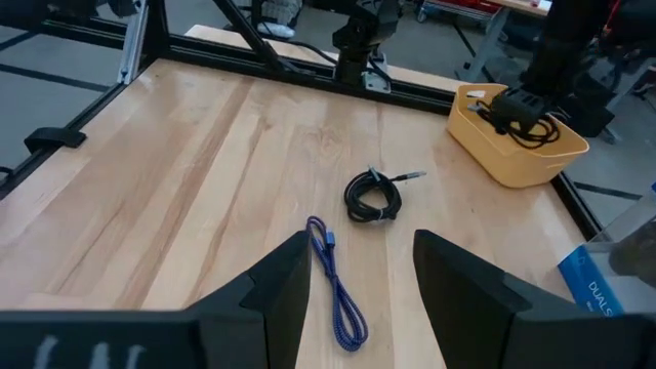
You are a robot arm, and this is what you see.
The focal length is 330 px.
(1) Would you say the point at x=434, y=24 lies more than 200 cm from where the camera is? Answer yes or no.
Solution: yes
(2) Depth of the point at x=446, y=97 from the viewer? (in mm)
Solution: The point at x=446, y=97 appears at a camera distance of 657 mm.
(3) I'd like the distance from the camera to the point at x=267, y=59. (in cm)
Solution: Relative to the camera, the point at x=267, y=59 sits at a depth of 59.2 cm.
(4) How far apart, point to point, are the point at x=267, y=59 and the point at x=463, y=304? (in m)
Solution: The distance of the point at x=267, y=59 from the point at x=463, y=304 is about 0.595 m.
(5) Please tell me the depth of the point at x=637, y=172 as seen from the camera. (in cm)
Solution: In this image, the depth of the point at x=637, y=172 is roughly 228.5 cm.
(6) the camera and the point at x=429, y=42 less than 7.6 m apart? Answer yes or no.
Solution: yes
